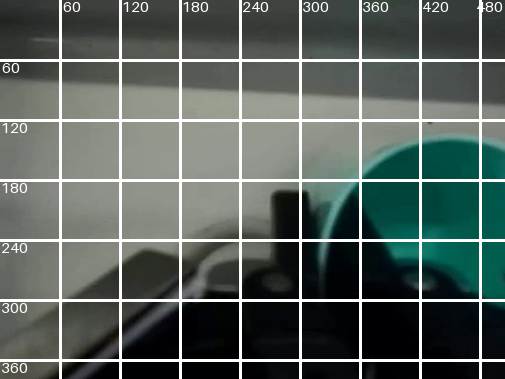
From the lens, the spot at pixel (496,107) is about 209 mm away.
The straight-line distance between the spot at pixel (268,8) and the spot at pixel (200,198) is 54 mm.
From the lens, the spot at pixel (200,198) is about 217 mm away.
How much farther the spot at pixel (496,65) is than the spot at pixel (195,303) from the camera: 82 mm.
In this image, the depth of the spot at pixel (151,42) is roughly 216 mm.
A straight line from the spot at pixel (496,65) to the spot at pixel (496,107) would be 10 mm long.
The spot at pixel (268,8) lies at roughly 190 mm from the camera.
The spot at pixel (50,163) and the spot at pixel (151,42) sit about 42 mm from each other.
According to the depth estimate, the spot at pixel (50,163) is 220 mm from the camera.
